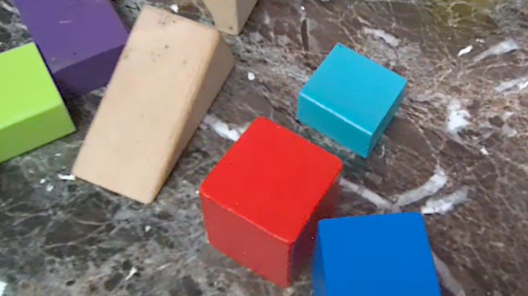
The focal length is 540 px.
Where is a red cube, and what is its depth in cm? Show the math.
Location: (267, 197)
Opposite edges: (213, 168), (316, 226)
Span in pixels = √((316 − 213)² + (226 − 168)²) = 118 px
True span ≈ 3.2 cm
Depth = focal length × true span ÷ span in pixels = 540 × 3.2 ÷ 118 = 14.6 cm
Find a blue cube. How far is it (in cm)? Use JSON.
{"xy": [374, 289], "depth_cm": 13.5}
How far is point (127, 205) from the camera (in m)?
0.173
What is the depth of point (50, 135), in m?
0.179
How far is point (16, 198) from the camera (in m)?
0.171
